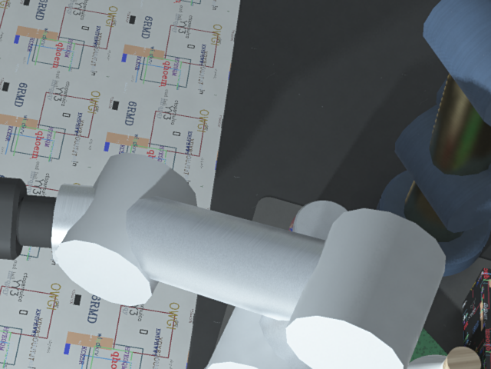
Q: What's the distance between pixel 100,285 and pixel 236,114? Use feet.
A: 1.2 ft
Q: depth of pixel 100,285
Use feet.
A: 4.8 ft
Q: How much distance lies between pixel 3,225 and pixel 324,171, point to point? Use feet.
A: 1.4 ft
